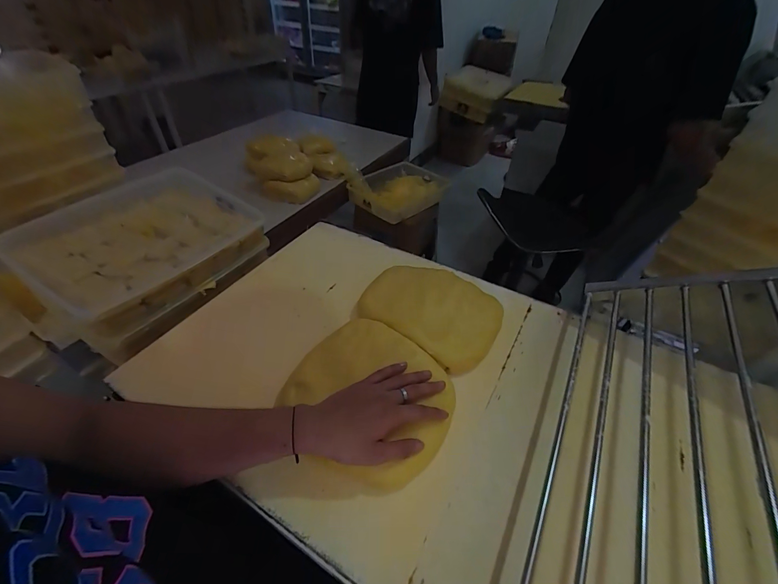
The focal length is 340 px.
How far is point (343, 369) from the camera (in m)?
0.427
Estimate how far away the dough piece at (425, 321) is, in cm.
55.9
